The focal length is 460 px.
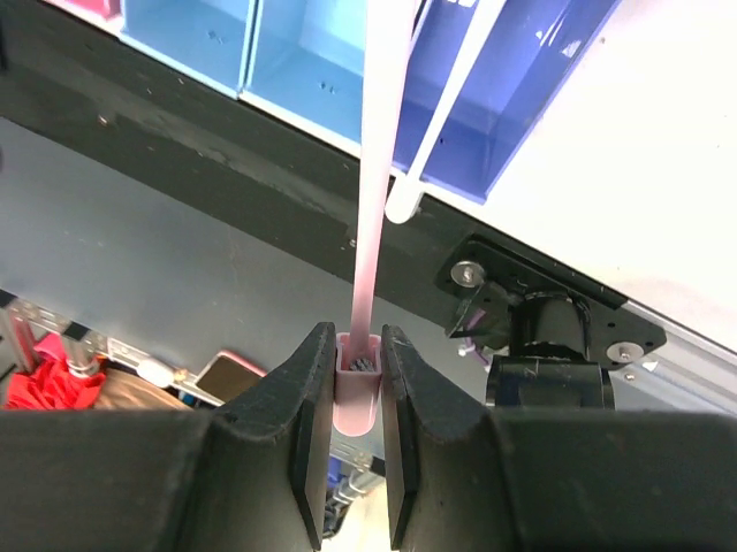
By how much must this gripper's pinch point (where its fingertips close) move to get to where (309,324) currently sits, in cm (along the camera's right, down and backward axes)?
(-6.4, 4.1, -38.4)

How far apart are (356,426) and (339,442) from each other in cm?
66.3

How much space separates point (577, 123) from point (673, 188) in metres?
0.082

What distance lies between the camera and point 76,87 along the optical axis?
0.378 metres

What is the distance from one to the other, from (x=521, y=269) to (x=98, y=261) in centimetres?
49.9

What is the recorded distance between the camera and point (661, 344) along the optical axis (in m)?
0.382

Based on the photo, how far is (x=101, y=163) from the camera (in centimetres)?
43.5

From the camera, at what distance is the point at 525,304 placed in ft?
1.256

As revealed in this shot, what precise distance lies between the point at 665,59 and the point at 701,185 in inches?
3.68

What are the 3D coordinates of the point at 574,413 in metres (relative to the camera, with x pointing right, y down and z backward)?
(0.015, 0.010, -0.033)

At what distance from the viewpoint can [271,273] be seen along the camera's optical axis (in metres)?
0.485

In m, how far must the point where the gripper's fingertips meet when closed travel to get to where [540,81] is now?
0.180

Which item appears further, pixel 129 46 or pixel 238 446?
pixel 129 46

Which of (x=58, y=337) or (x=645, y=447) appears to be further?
(x=58, y=337)

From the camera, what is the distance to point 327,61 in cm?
29.9

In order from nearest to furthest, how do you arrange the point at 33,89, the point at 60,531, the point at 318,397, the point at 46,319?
the point at 60,531, the point at 318,397, the point at 33,89, the point at 46,319

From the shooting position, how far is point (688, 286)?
0.355m

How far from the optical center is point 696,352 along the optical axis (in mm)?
404

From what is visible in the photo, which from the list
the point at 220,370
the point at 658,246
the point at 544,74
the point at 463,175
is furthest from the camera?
the point at 220,370

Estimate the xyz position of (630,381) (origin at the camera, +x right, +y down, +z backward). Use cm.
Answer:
(26.6, 10.7, -45.1)

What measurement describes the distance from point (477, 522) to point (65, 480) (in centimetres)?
3.0

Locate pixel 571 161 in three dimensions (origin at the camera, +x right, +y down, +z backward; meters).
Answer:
(0.141, -0.078, -0.310)

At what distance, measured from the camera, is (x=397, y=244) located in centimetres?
40.7

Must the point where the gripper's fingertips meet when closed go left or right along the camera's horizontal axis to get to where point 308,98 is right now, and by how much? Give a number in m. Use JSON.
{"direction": "left", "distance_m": 0.031}

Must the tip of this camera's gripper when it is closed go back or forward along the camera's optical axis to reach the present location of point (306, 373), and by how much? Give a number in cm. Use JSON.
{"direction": "back", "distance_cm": 5.3}

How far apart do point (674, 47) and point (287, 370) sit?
0.282 m

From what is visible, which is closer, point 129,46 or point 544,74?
point 544,74
